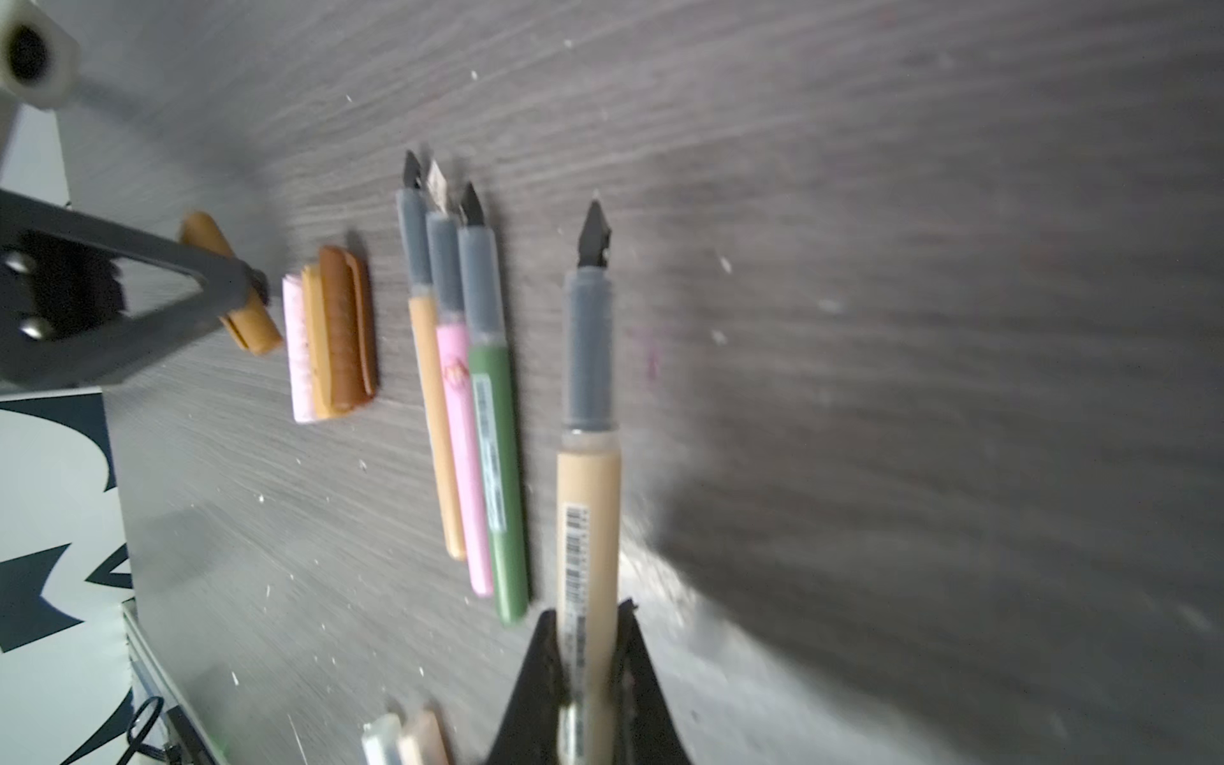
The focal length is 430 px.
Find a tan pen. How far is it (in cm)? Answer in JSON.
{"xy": [588, 460], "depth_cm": 7.7}
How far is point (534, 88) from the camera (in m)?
0.112
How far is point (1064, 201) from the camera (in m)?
0.063
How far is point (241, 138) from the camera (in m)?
0.206
